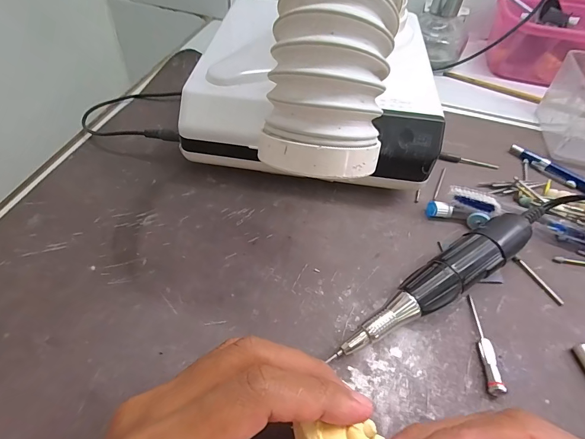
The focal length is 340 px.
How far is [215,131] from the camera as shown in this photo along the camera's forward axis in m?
0.256

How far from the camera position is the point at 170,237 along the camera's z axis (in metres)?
0.241

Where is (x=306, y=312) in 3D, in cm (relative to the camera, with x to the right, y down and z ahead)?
(0.8, 6.0, 21.7)

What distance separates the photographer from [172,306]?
209mm

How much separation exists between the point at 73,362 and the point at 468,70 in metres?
0.496

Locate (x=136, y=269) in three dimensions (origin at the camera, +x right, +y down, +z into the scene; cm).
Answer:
(-10.8, 3.4, 22.4)

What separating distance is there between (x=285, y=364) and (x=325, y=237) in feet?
0.429

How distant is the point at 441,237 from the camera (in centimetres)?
26.3

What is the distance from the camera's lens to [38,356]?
0.182m

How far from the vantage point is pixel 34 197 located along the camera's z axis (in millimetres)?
252

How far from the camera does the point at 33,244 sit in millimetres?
227

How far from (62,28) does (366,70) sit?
469mm

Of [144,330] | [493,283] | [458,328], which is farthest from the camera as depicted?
[493,283]

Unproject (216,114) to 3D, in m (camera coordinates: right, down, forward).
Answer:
(-0.058, -0.079, 0.251)

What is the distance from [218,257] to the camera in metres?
0.234

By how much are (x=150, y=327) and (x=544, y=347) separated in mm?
242

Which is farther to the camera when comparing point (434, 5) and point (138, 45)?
point (138, 45)

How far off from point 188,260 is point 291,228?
80 millimetres

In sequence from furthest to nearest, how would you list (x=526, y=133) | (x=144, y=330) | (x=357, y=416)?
(x=526, y=133)
(x=144, y=330)
(x=357, y=416)

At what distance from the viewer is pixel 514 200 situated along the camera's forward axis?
0.294 meters

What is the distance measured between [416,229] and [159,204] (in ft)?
0.665

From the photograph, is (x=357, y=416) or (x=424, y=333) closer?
(x=357, y=416)

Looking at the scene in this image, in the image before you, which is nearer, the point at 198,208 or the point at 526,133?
the point at 198,208
